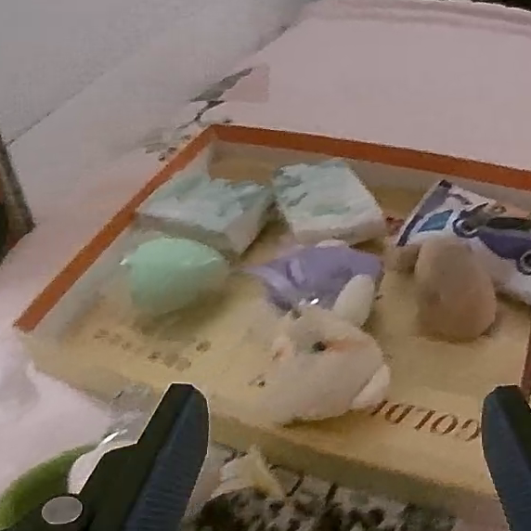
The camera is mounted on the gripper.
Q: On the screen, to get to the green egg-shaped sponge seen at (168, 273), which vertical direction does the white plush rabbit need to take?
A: up
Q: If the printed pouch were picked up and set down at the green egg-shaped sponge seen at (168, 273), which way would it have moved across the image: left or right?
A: left
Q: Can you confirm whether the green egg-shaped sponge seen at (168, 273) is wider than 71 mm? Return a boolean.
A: false
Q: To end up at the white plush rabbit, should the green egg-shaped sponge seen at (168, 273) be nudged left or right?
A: right
